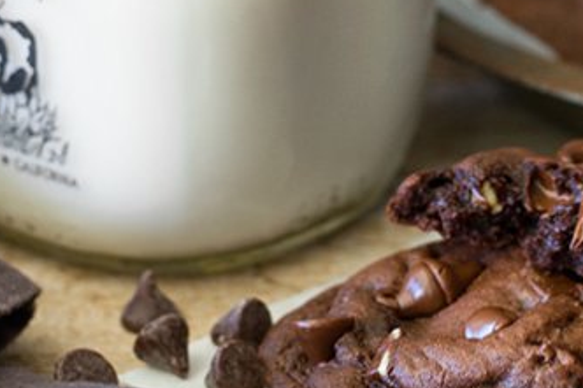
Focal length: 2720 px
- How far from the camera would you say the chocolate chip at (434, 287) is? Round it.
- I'd estimate 46 centimeters.
